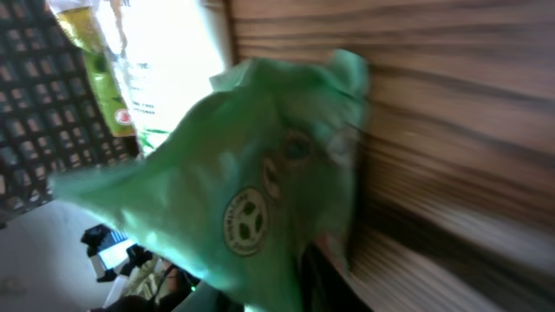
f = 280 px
(1) The teal packet at (239, 191): offset from the fingertips, in the hand frame?
a) left: 9 mm / down: 33 mm / back: 10 mm
b) left: 9 mm / up: 33 mm / back: 10 mm
Solution: b
